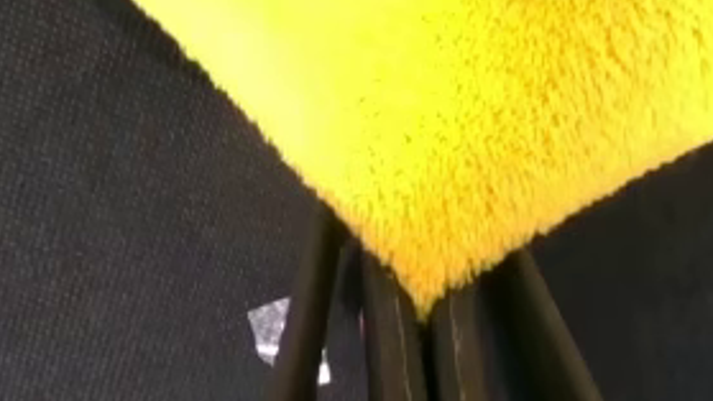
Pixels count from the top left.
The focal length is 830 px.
Q1. distance pixel [192, 203] and pixel [11, 213]
Report lengths in m. Number only.
A1. 0.042

Q2. distance pixel [566, 256] and pixel [144, 300]
Report lengths in m. Number only.
A2. 0.102

Q3. distance pixel [185, 100] and pixel [67, 386]
Report lengths in m. Number only.
A3. 0.080

Q4. Say the depth of pixel [185, 100]. Report lengths in m. Number only.
A4. 0.181

Q5. What's the depth to pixel [192, 203] (m)? Number only.
A5. 0.189

